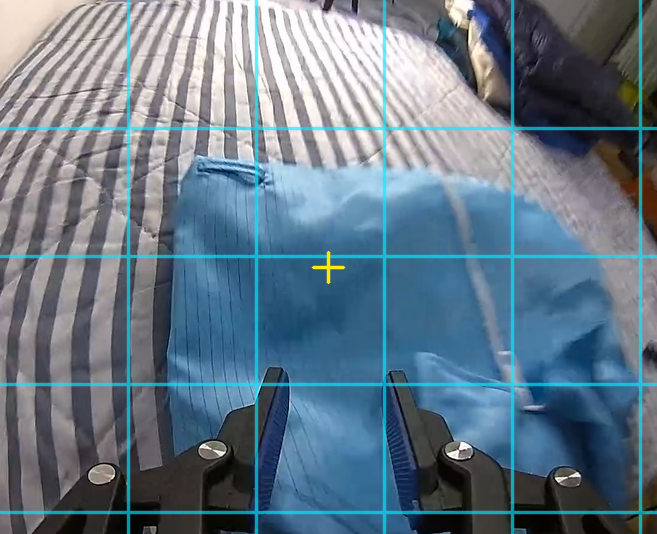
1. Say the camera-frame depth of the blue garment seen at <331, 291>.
Roughly 7.8 inches.
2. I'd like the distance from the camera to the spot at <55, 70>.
12.1 inches.
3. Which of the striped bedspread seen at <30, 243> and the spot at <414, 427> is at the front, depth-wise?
The spot at <414, 427> is closest.
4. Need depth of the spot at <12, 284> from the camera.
It's 6.9 inches away.
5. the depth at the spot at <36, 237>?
I'd say 7.8 inches.
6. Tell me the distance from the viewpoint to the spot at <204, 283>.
The spot at <204, 283> sits about 7.1 inches away.
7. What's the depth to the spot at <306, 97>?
About 14.4 inches from the camera.
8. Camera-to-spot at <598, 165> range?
Looks like 22.7 inches.
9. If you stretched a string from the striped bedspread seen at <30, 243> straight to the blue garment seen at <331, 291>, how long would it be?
Just about 8.3 inches.
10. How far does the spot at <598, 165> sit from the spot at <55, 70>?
I get 35.6 inches.
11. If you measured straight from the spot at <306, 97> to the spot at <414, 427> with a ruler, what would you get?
Close to 14.3 inches.
